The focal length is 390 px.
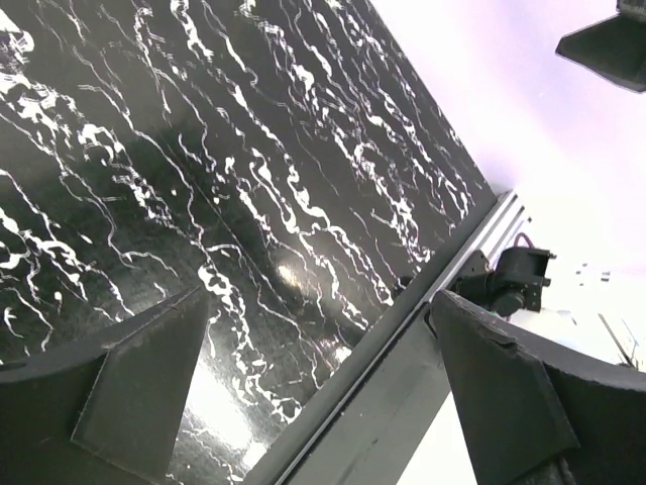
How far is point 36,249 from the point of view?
0.360 meters

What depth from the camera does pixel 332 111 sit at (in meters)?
0.607

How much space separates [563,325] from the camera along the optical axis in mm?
790

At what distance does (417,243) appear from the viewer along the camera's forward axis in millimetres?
634

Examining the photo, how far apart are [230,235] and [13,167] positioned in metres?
0.217

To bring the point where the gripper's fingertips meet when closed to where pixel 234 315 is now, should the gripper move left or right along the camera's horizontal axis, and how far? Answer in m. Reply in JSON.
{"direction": "left", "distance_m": 0.100}

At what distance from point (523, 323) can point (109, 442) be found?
764 mm

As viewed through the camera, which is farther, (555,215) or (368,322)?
(555,215)

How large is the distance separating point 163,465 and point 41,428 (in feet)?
0.192

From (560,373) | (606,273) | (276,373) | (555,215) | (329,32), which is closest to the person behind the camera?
(560,373)

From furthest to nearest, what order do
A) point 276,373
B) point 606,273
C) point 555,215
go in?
point 555,215
point 606,273
point 276,373

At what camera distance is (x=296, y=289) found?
495 millimetres

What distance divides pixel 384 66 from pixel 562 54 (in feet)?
1.406

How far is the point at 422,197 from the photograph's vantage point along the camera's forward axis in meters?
0.669

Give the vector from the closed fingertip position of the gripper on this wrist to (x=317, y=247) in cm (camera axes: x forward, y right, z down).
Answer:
(37.9, -0.8, -1.8)

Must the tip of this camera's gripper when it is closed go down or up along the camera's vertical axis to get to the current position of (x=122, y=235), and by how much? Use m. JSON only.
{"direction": "up", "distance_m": 0.030}

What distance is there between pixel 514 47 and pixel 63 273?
0.757m

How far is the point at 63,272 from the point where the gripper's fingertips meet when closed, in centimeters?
32.7

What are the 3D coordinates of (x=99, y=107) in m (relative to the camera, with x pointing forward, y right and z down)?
(0.423, -0.244, -0.150)

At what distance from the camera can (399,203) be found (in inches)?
24.98

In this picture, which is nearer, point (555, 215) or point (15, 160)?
point (15, 160)

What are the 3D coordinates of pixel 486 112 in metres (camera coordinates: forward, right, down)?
(0.776, 0.320, -0.265)

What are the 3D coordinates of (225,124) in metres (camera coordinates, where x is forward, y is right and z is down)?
(0.501, -0.126, -0.155)

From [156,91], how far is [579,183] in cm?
73.9

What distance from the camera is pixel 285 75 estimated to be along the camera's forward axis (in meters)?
0.576

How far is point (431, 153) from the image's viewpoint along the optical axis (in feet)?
2.342

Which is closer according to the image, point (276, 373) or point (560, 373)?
point (560, 373)
